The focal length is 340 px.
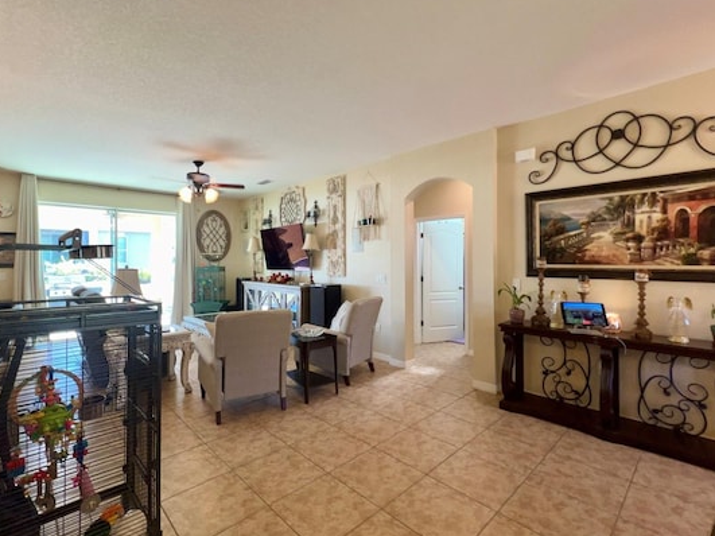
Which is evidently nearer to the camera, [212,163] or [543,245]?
[543,245]

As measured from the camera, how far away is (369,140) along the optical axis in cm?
392

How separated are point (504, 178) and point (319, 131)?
1.98 meters

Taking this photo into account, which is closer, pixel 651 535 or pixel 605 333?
pixel 651 535

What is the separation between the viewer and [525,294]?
11.8 feet

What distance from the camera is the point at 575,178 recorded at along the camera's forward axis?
10.7 ft

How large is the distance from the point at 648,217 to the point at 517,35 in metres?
1.88

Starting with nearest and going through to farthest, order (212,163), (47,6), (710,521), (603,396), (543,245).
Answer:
(47,6), (710,521), (603,396), (543,245), (212,163)

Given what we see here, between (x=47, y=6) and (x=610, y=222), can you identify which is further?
(x=610, y=222)

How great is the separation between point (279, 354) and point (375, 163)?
2989 mm

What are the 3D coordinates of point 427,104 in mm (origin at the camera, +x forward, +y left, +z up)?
(3007, -596, 1426)

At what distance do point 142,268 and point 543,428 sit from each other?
680 centimetres

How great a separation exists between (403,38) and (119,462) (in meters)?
2.69

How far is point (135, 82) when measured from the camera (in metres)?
2.45

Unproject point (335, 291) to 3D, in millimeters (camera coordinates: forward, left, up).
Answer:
(5268, 351, -353)

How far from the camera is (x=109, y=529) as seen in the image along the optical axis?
3.81 ft

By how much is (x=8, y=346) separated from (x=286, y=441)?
2.08m

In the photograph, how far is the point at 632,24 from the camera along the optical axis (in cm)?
207

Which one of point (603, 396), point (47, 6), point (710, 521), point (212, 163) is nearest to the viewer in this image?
point (47, 6)

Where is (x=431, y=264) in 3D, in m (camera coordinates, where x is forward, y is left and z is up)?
(5.85, -1.21, 0.07)

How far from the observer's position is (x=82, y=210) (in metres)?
5.76

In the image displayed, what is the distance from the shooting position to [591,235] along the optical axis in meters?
3.19

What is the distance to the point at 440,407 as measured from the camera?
337 centimetres
